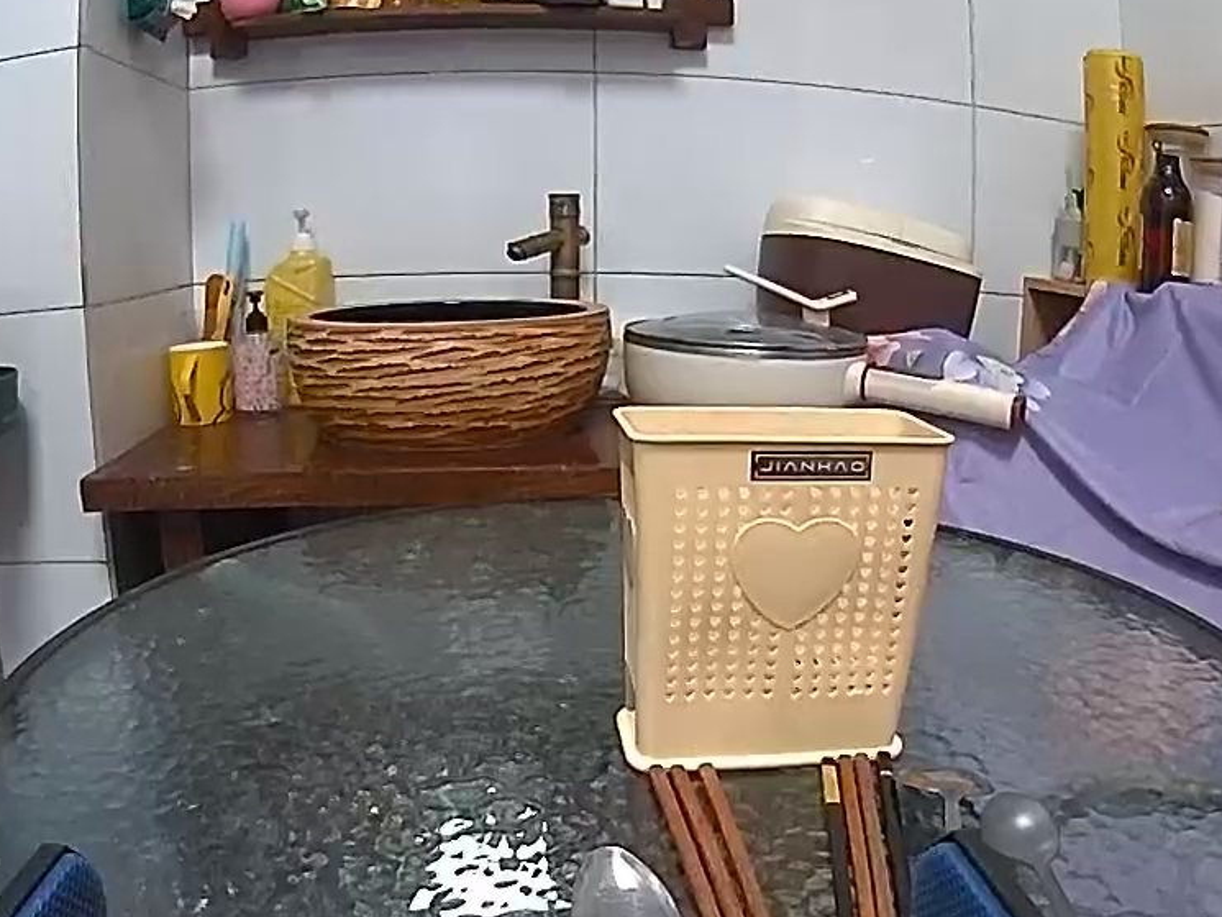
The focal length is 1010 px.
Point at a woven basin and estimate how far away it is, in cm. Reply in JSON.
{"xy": [491, 366], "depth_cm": 102.8}
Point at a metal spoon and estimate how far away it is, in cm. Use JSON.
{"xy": [627, 914], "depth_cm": 32.3}
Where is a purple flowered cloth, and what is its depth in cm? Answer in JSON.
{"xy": [1173, 455], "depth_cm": 90.6}
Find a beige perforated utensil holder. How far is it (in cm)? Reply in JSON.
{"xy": [773, 529], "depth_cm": 40.7}
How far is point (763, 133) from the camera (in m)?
1.34
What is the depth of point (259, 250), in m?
1.39
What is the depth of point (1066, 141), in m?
1.33
